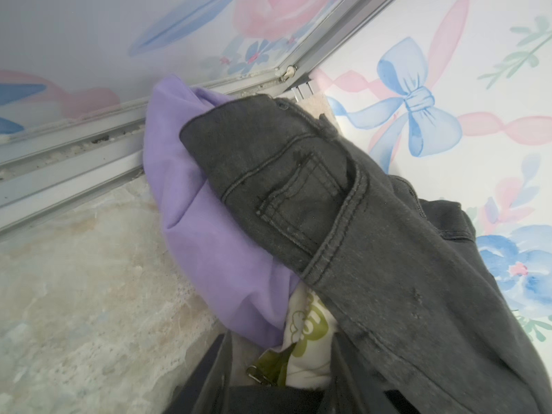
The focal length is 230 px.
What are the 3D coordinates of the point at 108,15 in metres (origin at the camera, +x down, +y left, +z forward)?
(-0.088, 0.082, 0.117)

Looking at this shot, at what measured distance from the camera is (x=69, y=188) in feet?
0.44

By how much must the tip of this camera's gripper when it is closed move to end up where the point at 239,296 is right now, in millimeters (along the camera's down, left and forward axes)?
(-5, 22, 38)

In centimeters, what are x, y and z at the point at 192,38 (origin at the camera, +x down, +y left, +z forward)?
(-11.6, 6.1, 17.4)

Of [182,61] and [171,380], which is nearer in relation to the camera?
[171,380]

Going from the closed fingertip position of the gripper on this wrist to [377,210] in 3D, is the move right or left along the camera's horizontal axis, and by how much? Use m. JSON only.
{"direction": "right", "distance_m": 0.062}

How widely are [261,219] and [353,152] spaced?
0.244 ft

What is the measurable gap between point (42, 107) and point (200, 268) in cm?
13.6

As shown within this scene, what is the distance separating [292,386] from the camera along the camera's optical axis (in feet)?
0.46

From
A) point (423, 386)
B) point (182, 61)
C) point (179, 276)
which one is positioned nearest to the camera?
point (423, 386)

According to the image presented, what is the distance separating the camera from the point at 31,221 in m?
0.12

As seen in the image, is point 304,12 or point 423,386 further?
point 304,12

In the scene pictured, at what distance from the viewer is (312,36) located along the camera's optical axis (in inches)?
11.93

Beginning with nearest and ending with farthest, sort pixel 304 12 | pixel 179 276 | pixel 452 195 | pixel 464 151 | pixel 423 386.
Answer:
pixel 423 386, pixel 179 276, pixel 304 12, pixel 464 151, pixel 452 195

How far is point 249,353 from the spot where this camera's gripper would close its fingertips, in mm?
95

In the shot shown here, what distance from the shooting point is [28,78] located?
0.399ft

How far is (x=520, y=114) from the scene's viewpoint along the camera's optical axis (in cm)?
25.2

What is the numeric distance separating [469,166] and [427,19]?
0.17m

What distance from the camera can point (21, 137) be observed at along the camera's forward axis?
0.15 meters

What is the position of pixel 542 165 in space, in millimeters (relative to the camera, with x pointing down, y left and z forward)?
(-44, -308, 261)

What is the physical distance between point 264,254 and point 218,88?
0.21 m

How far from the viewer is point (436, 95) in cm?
28.6

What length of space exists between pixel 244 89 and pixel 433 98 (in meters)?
0.24

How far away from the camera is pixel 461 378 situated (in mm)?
119

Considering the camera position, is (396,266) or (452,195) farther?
(452,195)

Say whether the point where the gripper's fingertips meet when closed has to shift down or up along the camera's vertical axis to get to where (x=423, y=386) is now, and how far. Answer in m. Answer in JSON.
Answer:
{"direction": "down", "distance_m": 0.035}

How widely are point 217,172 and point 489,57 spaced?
0.31m
